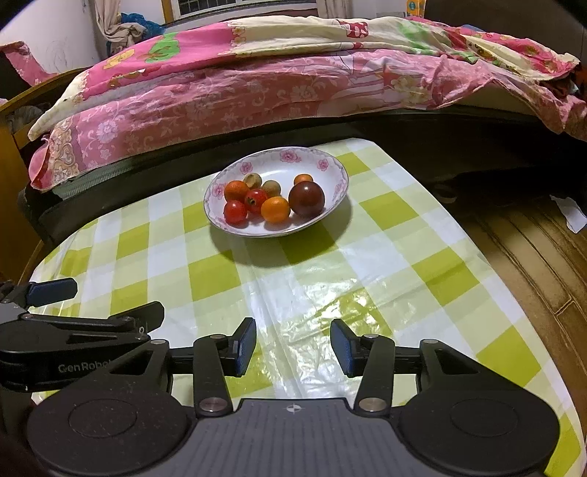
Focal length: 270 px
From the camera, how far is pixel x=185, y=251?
about 32.0 centimeters
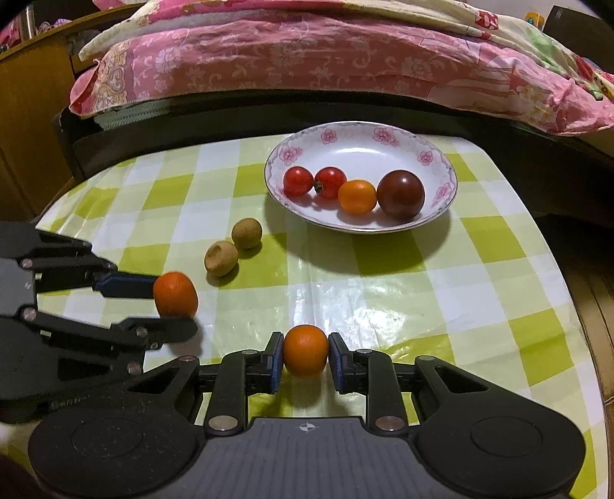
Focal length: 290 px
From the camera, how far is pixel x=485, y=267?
about 20.9 centimeters
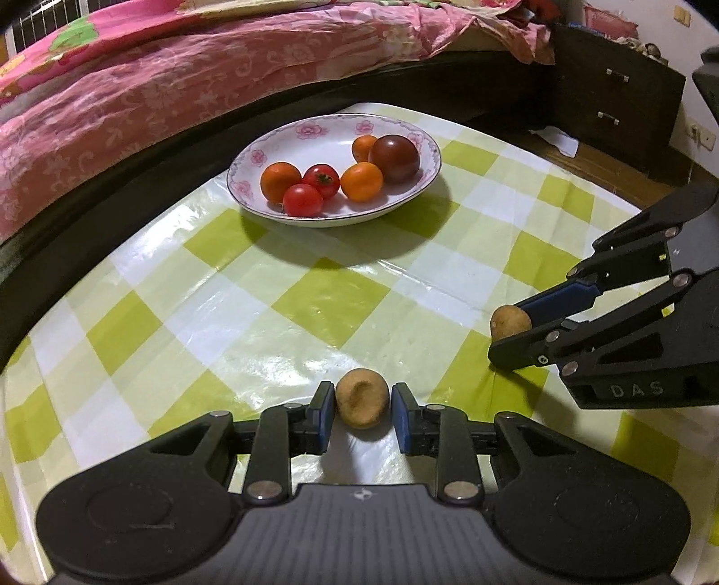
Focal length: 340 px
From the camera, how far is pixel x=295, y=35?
about 28.1 centimeters
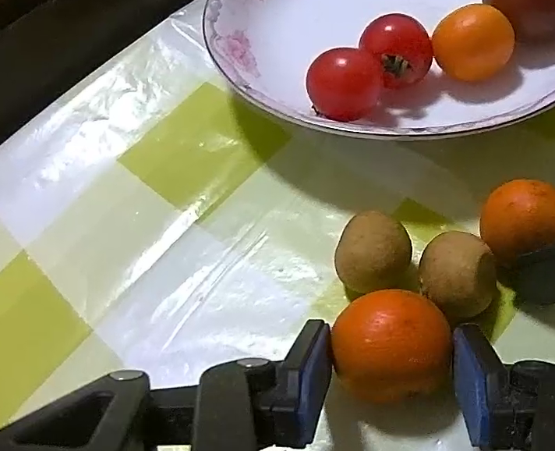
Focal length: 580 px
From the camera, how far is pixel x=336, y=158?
about 22.5 centimeters
